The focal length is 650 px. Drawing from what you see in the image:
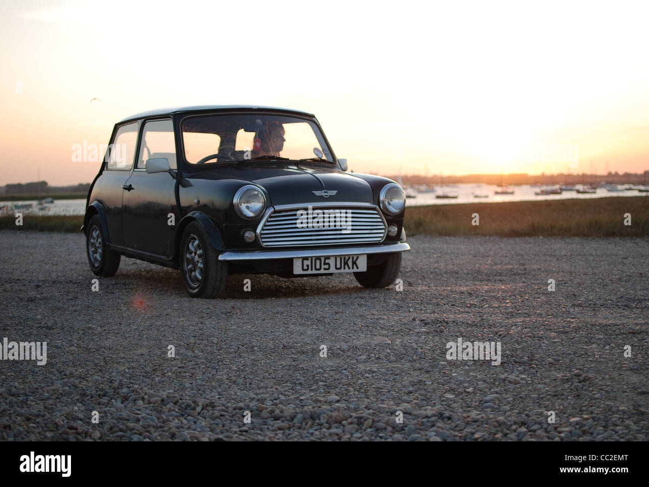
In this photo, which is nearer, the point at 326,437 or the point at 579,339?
the point at 326,437

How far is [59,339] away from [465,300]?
3.90m

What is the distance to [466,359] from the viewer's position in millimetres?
4298

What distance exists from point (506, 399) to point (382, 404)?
2.18 ft

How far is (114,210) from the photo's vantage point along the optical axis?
334 inches

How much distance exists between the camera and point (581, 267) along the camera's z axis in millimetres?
9745

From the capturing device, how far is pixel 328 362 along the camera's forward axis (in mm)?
4227

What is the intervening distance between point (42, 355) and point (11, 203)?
74.8 ft

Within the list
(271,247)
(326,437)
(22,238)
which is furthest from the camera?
(22,238)

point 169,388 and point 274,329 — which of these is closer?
point 169,388

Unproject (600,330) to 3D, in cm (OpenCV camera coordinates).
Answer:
(216, 68, 512)

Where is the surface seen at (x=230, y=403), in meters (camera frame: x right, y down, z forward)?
(-0.50, 0.84, 3.45)

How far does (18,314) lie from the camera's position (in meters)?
6.18

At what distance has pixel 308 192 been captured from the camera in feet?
21.6

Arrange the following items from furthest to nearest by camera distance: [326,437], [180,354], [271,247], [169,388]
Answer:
[271,247] > [180,354] > [169,388] > [326,437]

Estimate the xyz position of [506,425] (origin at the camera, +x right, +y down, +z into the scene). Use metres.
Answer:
(0.86, 0.86, 3.08)

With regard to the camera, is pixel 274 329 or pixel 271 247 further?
pixel 271 247

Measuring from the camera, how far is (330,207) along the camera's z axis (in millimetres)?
6660

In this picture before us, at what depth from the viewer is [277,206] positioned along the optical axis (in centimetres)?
646

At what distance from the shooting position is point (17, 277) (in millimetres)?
9020

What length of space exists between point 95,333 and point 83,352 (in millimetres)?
671

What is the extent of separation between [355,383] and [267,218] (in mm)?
2968

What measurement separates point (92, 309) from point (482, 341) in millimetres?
3799
